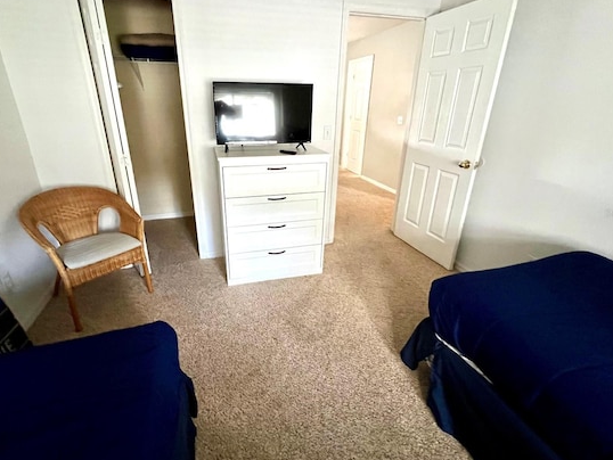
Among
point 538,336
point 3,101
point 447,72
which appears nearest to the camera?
point 538,336

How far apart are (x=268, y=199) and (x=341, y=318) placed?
97 cm

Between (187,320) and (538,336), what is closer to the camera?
(538,336)

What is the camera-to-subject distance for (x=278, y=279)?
7.99 ft

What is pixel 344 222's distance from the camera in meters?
3.59

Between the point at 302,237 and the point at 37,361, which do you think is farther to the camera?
the point at 302,237

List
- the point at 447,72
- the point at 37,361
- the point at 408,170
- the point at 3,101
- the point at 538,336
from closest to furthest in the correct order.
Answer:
the point at 37,361 → the point at 538,336 → the point at 3,101 → the point at 447,72 → the point at 408,170

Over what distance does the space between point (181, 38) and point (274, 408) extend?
2423 millimetres

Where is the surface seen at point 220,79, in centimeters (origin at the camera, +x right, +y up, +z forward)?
(-68, 118, 220)

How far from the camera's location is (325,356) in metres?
1.78

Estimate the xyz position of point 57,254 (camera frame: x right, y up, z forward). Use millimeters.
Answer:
(-1562, -150, 1746)

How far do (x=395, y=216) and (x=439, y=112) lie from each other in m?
1.14

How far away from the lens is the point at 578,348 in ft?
3.62

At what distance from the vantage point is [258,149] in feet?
7.67

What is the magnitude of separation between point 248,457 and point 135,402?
2.22ft

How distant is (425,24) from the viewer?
2490 mm

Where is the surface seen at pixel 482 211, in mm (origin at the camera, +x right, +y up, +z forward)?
(1355, 158, 2429)

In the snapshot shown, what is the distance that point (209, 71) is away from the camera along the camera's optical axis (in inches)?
84.4

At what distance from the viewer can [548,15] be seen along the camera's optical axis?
184 cm

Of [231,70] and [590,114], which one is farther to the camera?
[231,70]

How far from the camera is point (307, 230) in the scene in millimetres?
2353

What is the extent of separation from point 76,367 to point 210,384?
0.76 meters

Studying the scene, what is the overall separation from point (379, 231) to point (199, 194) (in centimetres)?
198
